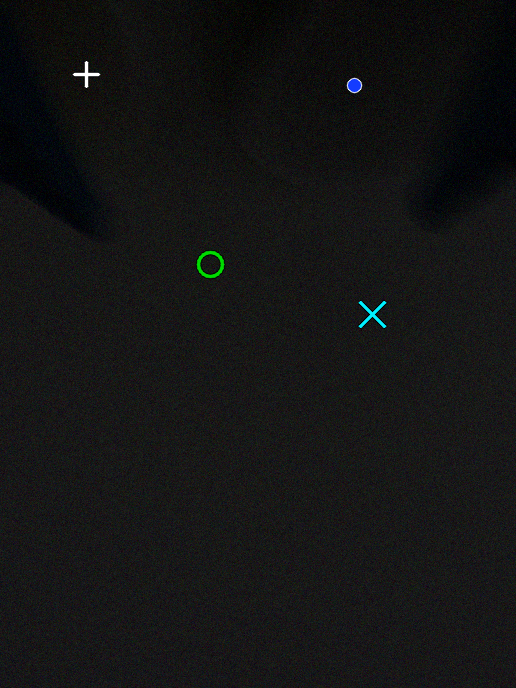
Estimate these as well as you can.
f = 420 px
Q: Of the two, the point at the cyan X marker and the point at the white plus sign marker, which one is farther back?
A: the point at the cyan X marker
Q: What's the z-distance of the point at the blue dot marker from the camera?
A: 36.0 cm
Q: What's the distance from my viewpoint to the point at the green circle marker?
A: 33.4 cm
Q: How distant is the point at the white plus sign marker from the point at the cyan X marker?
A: 28.4 cm
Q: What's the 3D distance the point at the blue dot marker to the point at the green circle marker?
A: 20.2 cm
